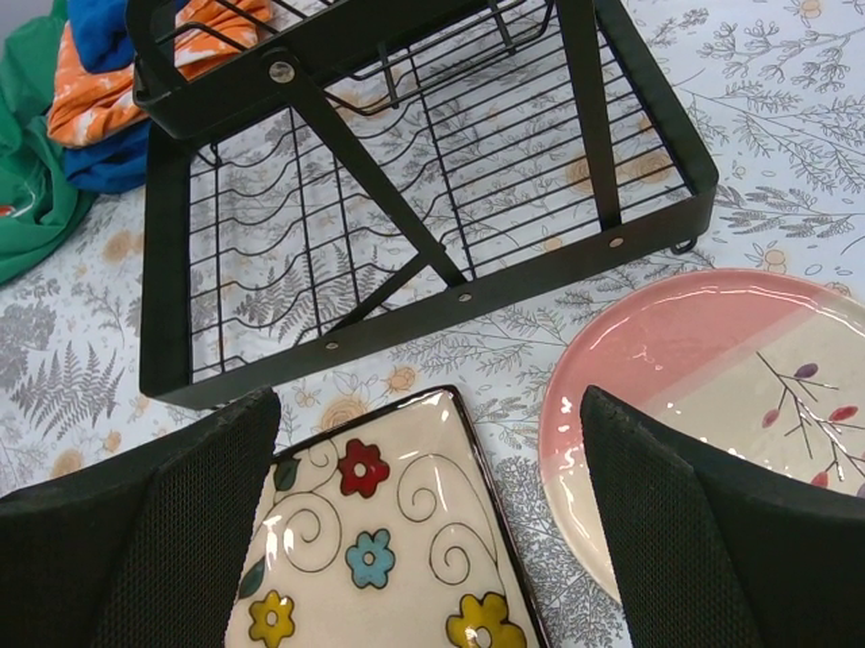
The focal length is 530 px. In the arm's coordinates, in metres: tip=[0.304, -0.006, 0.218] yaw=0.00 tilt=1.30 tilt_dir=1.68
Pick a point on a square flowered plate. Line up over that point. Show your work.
Square flowered plate: at (383, 547)
Where the gripper would land: (545, 484)
Gap right in the picture ≈ -0.107 m
Gap up in the picture ≈ -0.034 m
Picture right, in the arm's axes = (cos(yaw), sin(yaw)) = (cos(0.00), sin(0.00)) = (1.000, 0.000)
Picture up, in the arm's axes = (-sin(yaw), cos(yaw)) = (0.000, 1.000)
Move = gap right × picture right + gap up × picture up = -0.107 × (1.000, 0.000) + (-0.034) × (0.000, 1.000) = (-0.107, -0.034) m
Target = tip + move = (0.304, -0.006) + (-0.107, -0.034) = (0.197, -0.040) m
Distance to move = √((-0.107)² + (-0.034)²) = 0.112 m
Already lined up (within 0.02 m)? 0.112 ≥ 0.02, so no
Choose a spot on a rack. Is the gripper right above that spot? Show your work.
Rack: at (388, 189)
Where the gripper would land: (545, 484)
Gap right in the picture ≈ -0.035 m
Gap up in the picture ≈ 0.111 m
Picture right, in the arm's axes = (cos(yaw), sin(yaw)) = (cos(0.00), sin(0.00)) = (1.000, 0.000)
Picture up, in the arm's axes = (-sin(yaw), cos(yaw)) = (0.000, 1.000)
Move = gap right × picture right + gap up × picture up = -0.035 × (1.000, 0.000) + 0.111 × (0.000, 1.000) = (-0.035, 0.111) m
Target = tip + move = (0.304, -0.006) + (-0.035, 0.111) = (0.269, 0.105) m
Distance to move = √((-0.035)² + 0.111²) = 0.116 m
Lined up (within 0.02 m)? 0.116 ≥ 0.02, so no
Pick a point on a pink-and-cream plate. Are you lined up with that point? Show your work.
Pink-and-cream plate: at (746, 358)
Where the gripper would land: (545, 484)
Gap right in the picture ≈ 0.121 m
Gap up in the picture ≈ 0.065 m
Picture right, in the arm's axes = (cos(yaw), sin(yaw)) = (cos(0.00), sin(0.00)) = (1.000, 0.000)
Picture up, in the arm's axes = (-sin(yaw), cos(yaw)) = (0.000, 1.000)
Move = gap right × picture right + gap up × picture up = 0.121 × (1.000, 0.000) + 0.065 × (0.000, 1.000) = (0.121, 0.065) m
Target = tip + move = (0.304, -0.006) + (0.121, 0.065) = (0.425, 0.059) m
Distance to move = √(0.121² + 0.065²) = 0.137 m
Lined up (within 0.02 m)? 0.137 ≥ 0.02, so no
